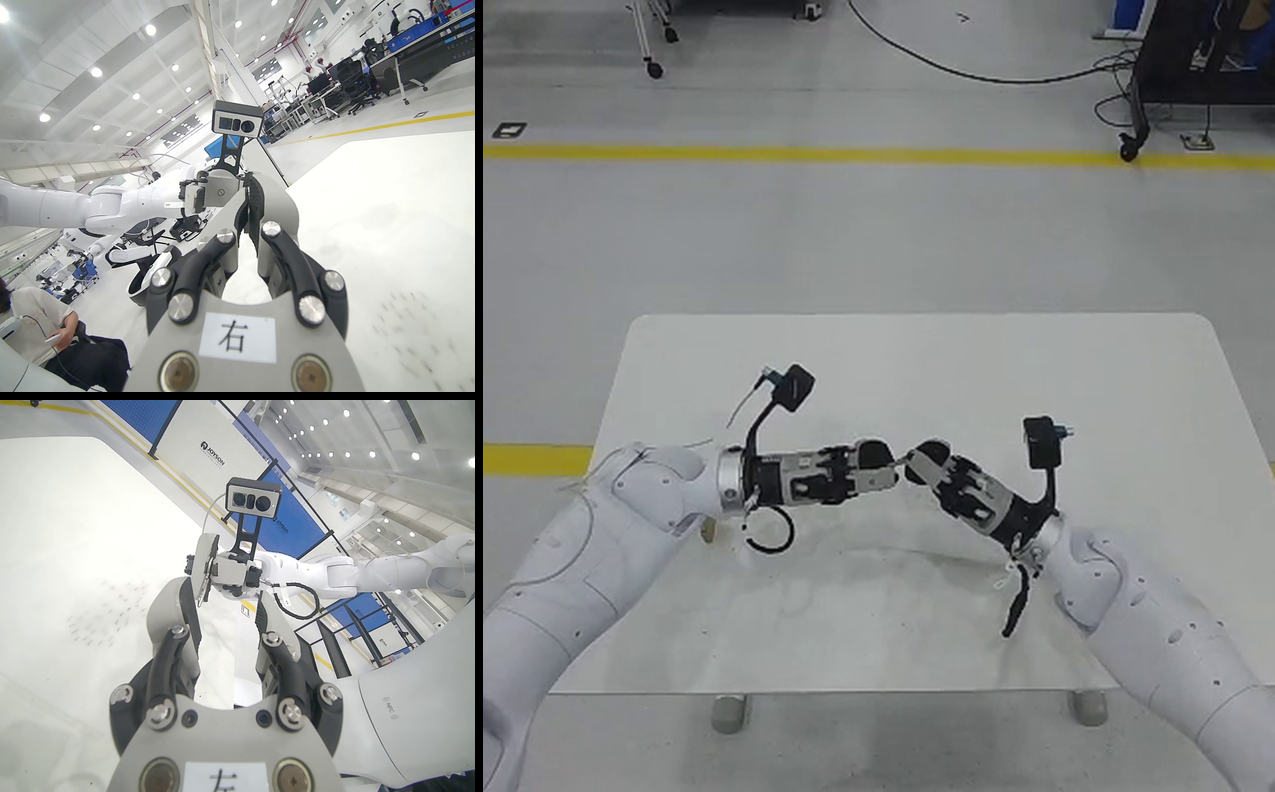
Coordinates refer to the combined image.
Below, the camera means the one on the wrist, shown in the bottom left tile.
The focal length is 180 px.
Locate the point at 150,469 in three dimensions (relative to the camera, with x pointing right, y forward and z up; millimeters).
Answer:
(-1066, 2262, 1684)

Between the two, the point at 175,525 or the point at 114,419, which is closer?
the point at 175,525

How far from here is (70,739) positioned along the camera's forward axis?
6.09 inches

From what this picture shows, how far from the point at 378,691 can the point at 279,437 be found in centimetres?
721.3

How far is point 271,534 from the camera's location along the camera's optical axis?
3045 mm

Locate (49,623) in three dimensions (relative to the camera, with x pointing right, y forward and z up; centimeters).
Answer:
(-20.7, 19.0, -3.1)

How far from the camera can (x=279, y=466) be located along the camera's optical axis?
8.189 ft

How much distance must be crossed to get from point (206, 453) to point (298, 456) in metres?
4.74

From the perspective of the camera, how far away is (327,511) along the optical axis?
5.45m

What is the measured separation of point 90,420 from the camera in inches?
72.24

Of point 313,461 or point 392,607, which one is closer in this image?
point 392,607

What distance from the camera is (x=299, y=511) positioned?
2766 mm

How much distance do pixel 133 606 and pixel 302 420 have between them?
7159mm

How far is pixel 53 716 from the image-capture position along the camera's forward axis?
0.505 ft

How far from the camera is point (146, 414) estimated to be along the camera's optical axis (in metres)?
2.17

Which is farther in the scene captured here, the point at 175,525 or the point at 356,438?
the point at 356,438

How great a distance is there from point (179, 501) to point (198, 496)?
0.59 m
